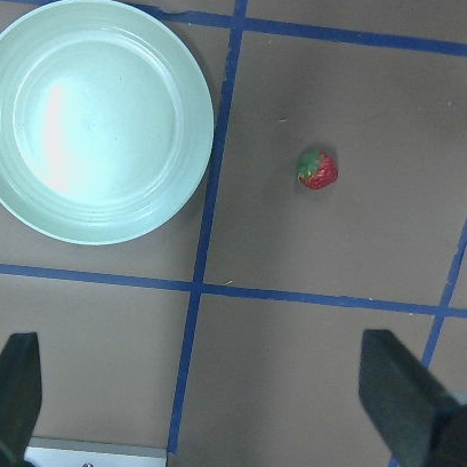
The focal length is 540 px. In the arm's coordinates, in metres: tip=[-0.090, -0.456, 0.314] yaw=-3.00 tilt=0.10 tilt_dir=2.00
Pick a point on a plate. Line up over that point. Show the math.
Plate: pixel (89, 111)
Spot straight below the gripper: (172, 151)
Offset right in the picture ≈ -0.068 m
Offset up in the picture ≈ 0.034 m
Picture right, in the arm's axes = (cos(yaw), sin(yaw)) = (cos(-3.00), sin(-3.00)) = (-0.990, -0.141)
Picture up, in the arm's axes = (-sin(yaw), cos(yaw)) = (0.141, -0.990)
Move = offset right × picture right + offset up × picture up = -0.068 × (-0.990, -0.141) + 0.034 × (0.141, -0.990) = (0.072, -0.024) m
Target = tip + move = (-0.090, -0.456) + (0.072, -0.024) = (-0.018, -0.480) m
Length of the move = √(0.072² + (-0.024)²) = 0.076 m
Lined up before the move (within 0.02 m)? 0.076 ≥ 0.02, so no
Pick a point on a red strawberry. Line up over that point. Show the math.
Red strawberry: pixel (315, 168)
Spot straight below the gripper: (172, 151)
Offset right in the picture ≈ 0.117 m
Offset up in the picture ≈ -0.013 m
Picture right, in the arm's axes = (cos(yaw), sin(yaw)) = (cos(-3.00), sin(-3.00)) = (-0.990, -0.141)
Picture up, in the arm's axes = (-sin(yaw), cos(yaw)) = (0.141, -0.990)
Move = offset right × picture right + offset up × picture up = 0.117 × (-0.990, -0.141) + (-0.013) × (0.141, -0.990) = (-0.118, -0.004) m
Target = tip + move = (-0.090, -0.456) + (-0.118, -0.004) = (-0.208, -0.460) m
Length of the move = √((-0.118)² + (-0.004)²) = 0.118 m
Lined up before the move (within 0.02 m)? 0.118 ≥ 0.02, so no
